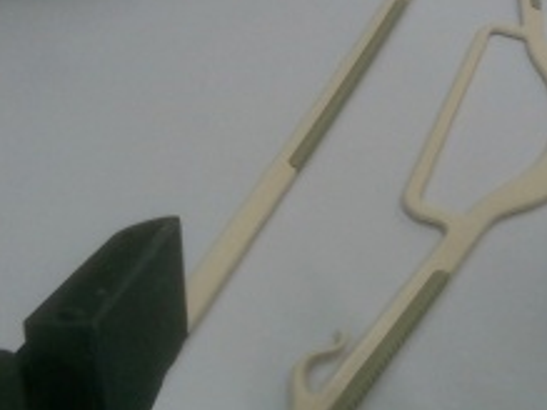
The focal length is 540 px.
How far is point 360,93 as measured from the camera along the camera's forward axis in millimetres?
270

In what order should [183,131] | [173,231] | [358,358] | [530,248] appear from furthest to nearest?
[183,131], [530,248], [358,358], [173,231]

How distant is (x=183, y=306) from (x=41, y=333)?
33 mm

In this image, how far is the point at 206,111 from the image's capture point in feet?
0.877

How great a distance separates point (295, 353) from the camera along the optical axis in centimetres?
18.5

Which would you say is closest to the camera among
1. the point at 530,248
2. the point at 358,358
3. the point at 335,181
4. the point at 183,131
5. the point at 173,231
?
the point at 173,231

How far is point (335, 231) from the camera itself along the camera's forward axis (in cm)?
21.7

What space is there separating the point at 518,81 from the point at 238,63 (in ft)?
0.480

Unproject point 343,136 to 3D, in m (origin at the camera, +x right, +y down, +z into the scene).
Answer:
(0.033, -0.032, 0.251)

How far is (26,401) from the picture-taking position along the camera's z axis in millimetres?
62

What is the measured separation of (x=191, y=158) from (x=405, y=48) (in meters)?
0.135

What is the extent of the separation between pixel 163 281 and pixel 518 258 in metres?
0.160

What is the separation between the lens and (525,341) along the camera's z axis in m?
0.182

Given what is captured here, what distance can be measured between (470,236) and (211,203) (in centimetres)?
10.7

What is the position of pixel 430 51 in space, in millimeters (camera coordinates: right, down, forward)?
(86, -84, 290)

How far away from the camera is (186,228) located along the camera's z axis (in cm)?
22.2

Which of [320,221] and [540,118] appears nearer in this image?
[320,221]

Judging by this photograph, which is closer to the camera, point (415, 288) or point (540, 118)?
point (415, 288)

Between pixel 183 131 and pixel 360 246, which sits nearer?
pixel 360 246

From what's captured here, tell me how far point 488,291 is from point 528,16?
193 mm

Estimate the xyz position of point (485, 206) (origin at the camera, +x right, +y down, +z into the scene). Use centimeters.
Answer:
(8.8, 0.0, 21.9)

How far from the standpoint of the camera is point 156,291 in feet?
0.283

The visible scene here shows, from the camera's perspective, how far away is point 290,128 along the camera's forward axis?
256mm
